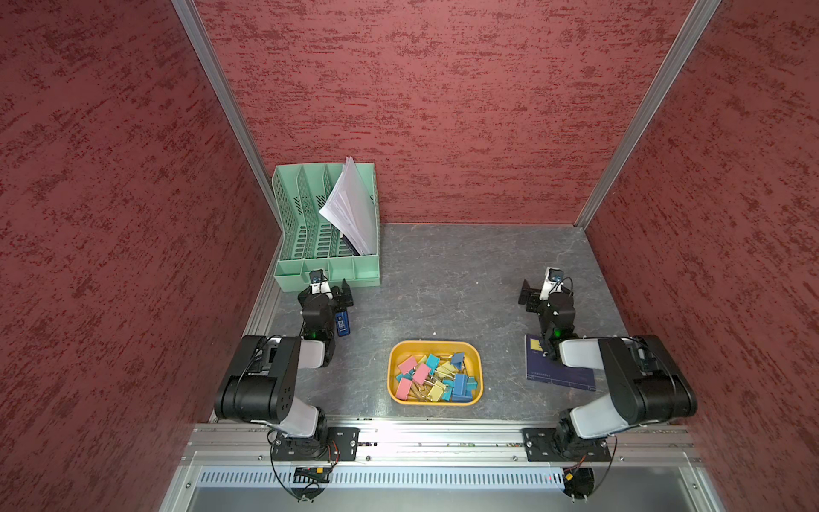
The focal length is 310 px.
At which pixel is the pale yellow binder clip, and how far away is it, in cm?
(445, 370), 84.7 cm
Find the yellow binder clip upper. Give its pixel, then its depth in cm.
(436, 392), 80.4 cm
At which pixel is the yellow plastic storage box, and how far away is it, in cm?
(473, 350), 84.7 cm
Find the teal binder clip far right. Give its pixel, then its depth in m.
(431, 363), 0.842 m
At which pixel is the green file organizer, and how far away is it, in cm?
(310, 243), 111.1 cm
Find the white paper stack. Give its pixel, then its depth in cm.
(350, 206), 95.6 cm
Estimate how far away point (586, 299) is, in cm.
103.1
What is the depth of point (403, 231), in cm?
121.6
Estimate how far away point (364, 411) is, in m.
0.807
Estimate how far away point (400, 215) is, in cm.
124.1
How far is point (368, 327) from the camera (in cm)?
95.3
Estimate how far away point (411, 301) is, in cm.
101.9
